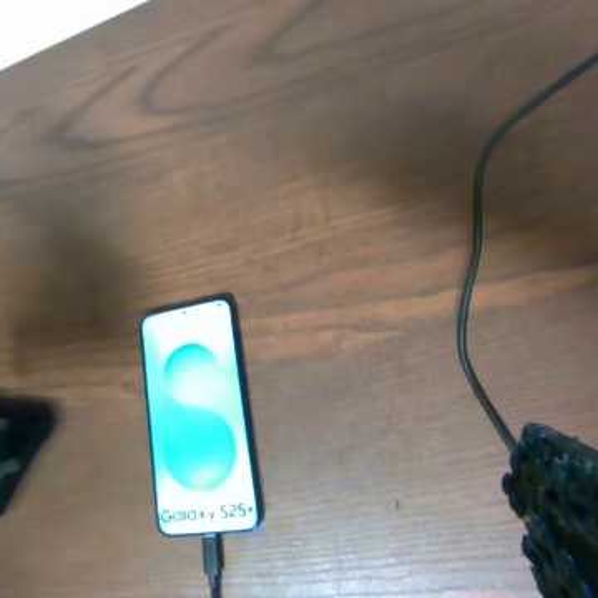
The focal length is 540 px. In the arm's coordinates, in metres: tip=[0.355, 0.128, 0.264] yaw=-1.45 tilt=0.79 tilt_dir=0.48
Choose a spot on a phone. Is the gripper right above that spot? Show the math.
Phone: pixel (201, 447)
Going straight down, the gripper lands at: (368, 470)
Gap right in the picture ≈ -0.110 m
Gap up in the picture ≈ 0.014 m
Picture right, in the arm's axes = (cos(yaw), sin(yaw)) = (cos(-1.45), sin(-1.45)) = (0.121, -0.993)
Picture up, in the arm's axes = (-sin(yaw), cos(yaw)) = (0.993, 0.121)
Move = gap right × picture right + gap up × picture up = -0.110 × (0.121, -0.993) + 0.014 × (0.993, 0.121) = (0.001, 0.111) m
Goal = tip + move = (0.355, 0.128) + (0.001, 0.111) = (0.356, 0.239) m
Distance to move = √(0.001² + 0.111²) = 0.111 m
Lined up (within 0.02 m)? 0.111 ≥ 0.02, so no
